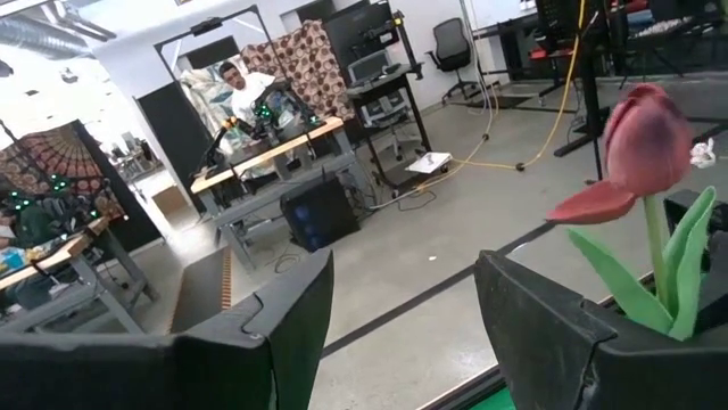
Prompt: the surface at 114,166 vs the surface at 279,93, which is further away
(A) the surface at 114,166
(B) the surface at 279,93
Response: (A) the surface at 114,166

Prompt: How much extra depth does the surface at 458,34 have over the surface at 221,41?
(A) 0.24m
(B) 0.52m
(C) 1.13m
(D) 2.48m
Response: (C) 1.13m

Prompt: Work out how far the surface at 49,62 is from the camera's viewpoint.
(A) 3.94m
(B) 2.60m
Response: (A) 3.94m

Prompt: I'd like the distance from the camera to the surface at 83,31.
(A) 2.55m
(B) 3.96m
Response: (B) 3.96m

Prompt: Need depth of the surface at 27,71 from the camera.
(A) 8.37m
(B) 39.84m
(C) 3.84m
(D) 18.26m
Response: (C) 3.84m

